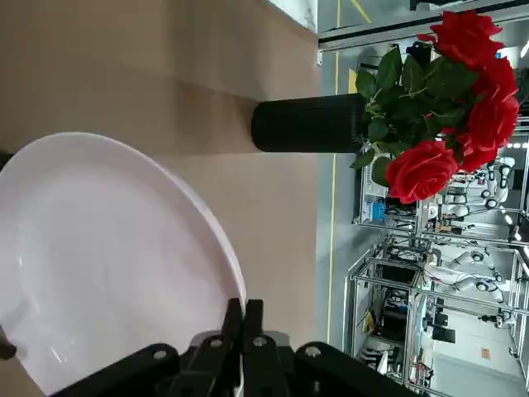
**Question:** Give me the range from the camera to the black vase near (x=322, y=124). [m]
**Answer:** 0.509

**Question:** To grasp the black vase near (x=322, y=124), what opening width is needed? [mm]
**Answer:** 87

